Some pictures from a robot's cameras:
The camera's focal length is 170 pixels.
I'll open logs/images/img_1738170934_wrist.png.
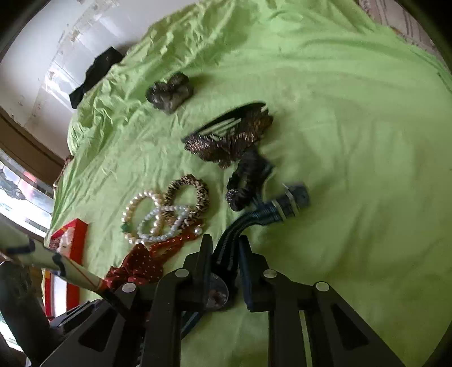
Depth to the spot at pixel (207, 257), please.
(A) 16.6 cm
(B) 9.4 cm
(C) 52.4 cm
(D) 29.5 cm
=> (B)
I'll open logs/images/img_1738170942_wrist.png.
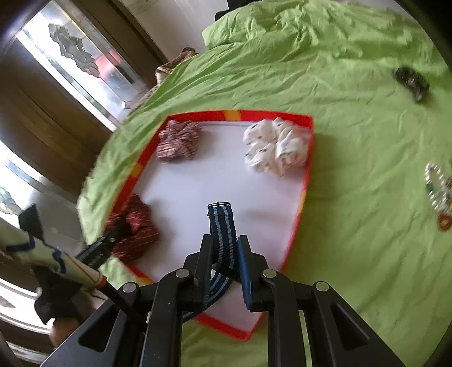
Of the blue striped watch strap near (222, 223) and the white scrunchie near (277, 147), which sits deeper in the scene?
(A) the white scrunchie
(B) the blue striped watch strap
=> (A)
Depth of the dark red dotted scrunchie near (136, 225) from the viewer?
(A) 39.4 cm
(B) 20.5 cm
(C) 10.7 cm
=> (B)
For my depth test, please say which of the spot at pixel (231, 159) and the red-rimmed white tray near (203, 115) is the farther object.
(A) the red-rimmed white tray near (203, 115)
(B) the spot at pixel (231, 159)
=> (A)
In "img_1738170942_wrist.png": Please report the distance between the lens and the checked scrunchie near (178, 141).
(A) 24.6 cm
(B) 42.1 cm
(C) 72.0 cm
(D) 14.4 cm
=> (A)
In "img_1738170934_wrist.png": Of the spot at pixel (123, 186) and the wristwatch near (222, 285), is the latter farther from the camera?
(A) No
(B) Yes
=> (A)
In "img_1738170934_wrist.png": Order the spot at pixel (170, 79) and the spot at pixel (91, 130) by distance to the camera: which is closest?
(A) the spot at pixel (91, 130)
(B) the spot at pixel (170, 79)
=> (B)
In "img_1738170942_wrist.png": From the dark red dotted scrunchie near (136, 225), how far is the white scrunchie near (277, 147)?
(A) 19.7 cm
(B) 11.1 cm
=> (A)
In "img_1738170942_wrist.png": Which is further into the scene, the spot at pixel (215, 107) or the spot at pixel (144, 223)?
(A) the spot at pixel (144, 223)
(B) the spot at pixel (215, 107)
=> (B)
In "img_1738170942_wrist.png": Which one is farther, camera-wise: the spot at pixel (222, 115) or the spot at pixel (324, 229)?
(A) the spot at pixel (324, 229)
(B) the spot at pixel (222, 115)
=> (B)
